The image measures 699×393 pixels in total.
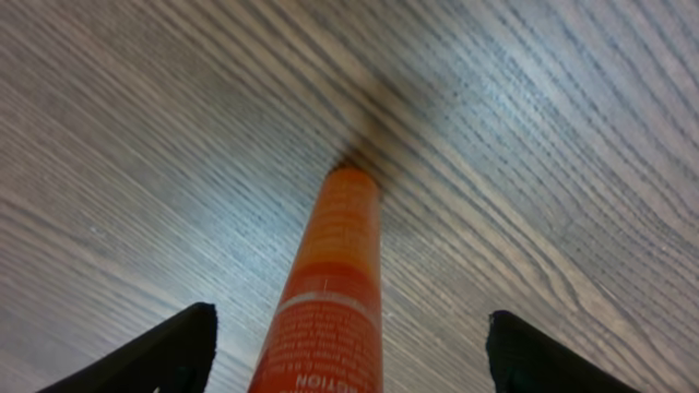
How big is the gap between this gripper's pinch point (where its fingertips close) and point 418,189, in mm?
81

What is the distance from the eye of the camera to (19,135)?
0.536 feet

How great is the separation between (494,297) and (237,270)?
0.133 metres

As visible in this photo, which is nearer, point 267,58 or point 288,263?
point 267,58

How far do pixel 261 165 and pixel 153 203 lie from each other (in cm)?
6.0

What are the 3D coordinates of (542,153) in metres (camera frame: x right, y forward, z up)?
(0.081, 0.150, 0.019)

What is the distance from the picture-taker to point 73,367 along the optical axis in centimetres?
22.6

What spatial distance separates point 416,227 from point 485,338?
8.0 centimetres

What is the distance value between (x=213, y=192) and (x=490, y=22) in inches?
5.44

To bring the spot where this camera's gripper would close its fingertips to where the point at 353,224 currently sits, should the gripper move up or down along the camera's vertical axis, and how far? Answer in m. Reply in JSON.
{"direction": "up", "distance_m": 0.025}

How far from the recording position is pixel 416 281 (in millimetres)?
180

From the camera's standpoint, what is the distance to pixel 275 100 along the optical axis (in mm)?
149

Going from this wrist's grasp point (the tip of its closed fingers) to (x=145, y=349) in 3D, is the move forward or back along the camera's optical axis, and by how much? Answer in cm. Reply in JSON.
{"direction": "back", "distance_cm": 2.9}

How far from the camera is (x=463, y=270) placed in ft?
0.575

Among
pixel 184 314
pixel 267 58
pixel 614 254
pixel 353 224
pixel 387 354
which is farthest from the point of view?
pixel 387 354

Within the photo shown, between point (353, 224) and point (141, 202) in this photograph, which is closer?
point (353, 224)

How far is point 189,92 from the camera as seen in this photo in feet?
0.491

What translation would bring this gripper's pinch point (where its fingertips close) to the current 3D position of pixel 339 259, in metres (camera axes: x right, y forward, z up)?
(-0.002, 0.009, 0.016)

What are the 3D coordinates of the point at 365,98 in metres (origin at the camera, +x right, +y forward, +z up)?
(0.006, 0.146, 0.040)

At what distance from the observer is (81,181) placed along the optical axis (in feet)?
0.560

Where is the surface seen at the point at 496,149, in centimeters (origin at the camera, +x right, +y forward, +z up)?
(6.2, 15.0, 2.1)

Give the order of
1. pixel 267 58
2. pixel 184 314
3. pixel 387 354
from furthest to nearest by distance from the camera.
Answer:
pixel 387 354 → pixel 267 58 → pixel 184 314

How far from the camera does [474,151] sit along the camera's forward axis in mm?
151

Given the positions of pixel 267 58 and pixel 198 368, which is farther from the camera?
pixel 267 58

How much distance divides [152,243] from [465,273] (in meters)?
0.161

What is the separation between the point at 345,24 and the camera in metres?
0.135

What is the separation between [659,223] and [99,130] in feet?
0.842
